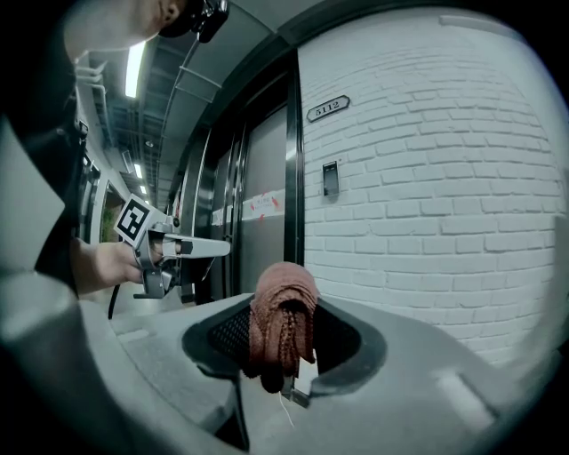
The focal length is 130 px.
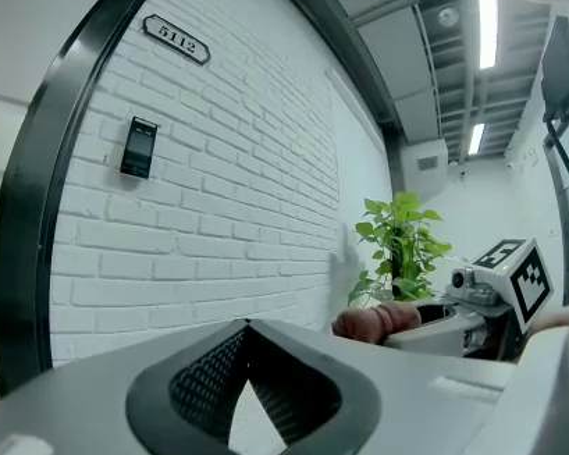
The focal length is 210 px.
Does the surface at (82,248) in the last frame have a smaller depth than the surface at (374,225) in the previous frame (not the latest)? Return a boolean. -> true
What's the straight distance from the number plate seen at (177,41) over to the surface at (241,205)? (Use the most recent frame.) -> 0.622 metres
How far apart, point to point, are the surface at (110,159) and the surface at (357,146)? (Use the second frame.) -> 2.057 metres
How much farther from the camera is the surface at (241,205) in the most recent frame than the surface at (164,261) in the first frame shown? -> 0.537 metres
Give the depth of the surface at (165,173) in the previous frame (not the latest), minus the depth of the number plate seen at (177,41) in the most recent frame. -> 2.522 metres
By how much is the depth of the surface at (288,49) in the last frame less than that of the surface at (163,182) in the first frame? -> 2.302 metres
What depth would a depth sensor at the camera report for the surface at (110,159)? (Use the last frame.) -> 0.371 metres
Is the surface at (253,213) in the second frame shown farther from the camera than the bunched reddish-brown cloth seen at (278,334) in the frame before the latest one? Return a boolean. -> true
